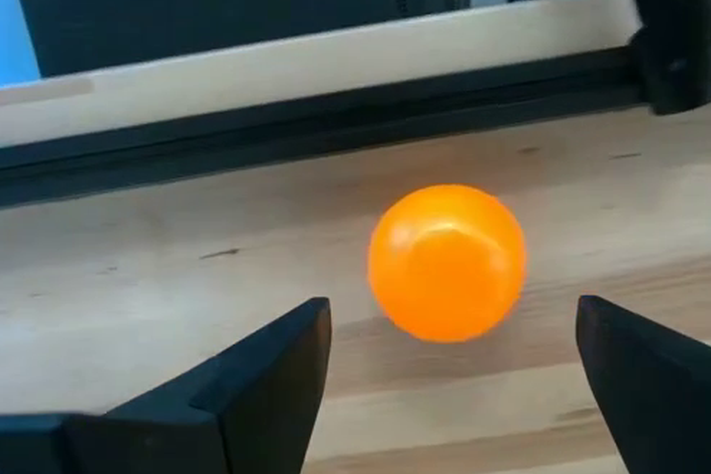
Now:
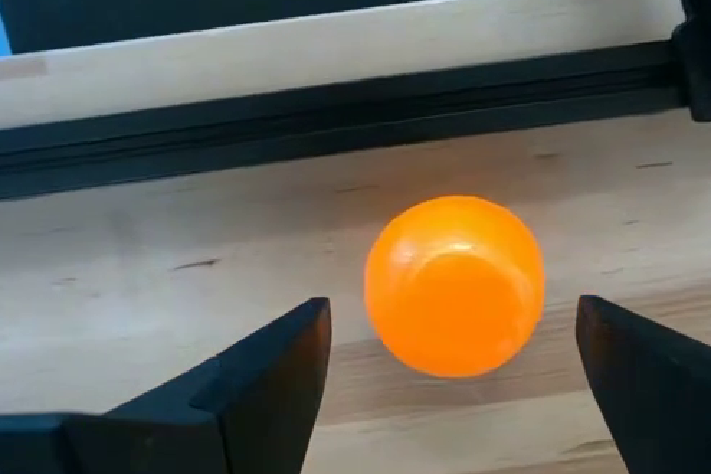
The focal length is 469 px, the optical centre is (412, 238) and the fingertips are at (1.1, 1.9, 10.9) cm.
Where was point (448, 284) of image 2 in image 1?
[439, 260]
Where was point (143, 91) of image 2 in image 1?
[167, 104]
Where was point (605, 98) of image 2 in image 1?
[575, 97]
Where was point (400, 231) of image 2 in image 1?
[397, 216]
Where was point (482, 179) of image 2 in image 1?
[471, 173]
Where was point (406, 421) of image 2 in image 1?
[408, 393]
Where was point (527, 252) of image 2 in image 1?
[509, 232]
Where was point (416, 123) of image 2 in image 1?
[409, 123]
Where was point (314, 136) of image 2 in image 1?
[320, 137]
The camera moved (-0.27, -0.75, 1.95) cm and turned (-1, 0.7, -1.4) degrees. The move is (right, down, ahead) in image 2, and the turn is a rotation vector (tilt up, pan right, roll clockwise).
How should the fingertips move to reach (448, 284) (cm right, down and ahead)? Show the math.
Same point in image 1: (439, 260)
Lens distortion: small
Without the rotation = (439, 260) rotated by (1, -0.7, 1.4) degrees = (433, 252)
Parallax in y = 252 − 284 = -32 px
Pixels from centre = 252 − 238 = 14 px
Depth = (focal length × move down − pixels from centre × move ahead) / parallax = (469 × (-0.75) − 14 × 1.95) / (-32) = (-351.75 − 27.3) / (-32) = -379.05 / (-32) = 11.8 cm
Right of the camera = (x − centre x) × depth / focal length = (448 − 412) × 11.8 / 469 = 0.9 cm
Down from the camera = (y − centre y) × depth / focal length = (284 − 238) × 11.8 / 469 = 1.2 cm
From the fingertips = (right, down, depth) − fingertips = (0.9, 1.2, 11.8) − (1.1, 1.9, 10.9) = (-0.2, -0.7, 0.9) cm
Between the fingers? maybe
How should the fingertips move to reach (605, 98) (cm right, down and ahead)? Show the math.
Same point in image 1: (575, 97)
Lens distortion: small
Without the rotation = (575, 97) rotated by (1, -0.7, 1.4) degrees = (573, 93)
Parallax in x = 573 − 605 = -32 px
Pixels from centre = 573 − 412 = 161 px
Depth = (focal length × move right − pixels from centre × move ahead) / parallax = (469 × (-0.27) − 161 × 1.95) / (-32) = (-126.63 − 313.95) / (-32) = -440.58 / (-32) = 13.8 cm
Right of the camera = (x − centre x) × depth / focal length = (605 − 412) × 13.8 / 469 = 5.7 cm
Down from the camera = (y − centre y) × depth / focal length = (98 − 238) × 13.8 / 469 = -4.1 cm
From the fingertips = (right, down, depth) − fingertips = (5.7, -4.1, 13.8) − (1.1, 1.9, 10.9) = (4.6, -6.0, 2.9) cm
Between the fingers? no
